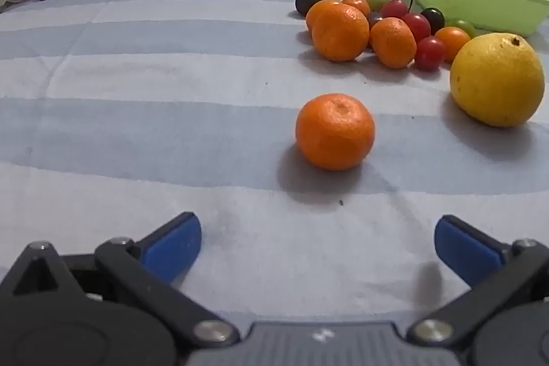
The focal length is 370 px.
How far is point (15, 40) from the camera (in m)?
0.255
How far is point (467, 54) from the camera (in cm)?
21.2
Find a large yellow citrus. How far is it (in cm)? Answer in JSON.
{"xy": [495, 72], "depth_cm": 19.8}
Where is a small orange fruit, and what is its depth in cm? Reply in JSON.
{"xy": [334, 130], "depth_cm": 16.4}
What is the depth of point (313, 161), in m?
0.173
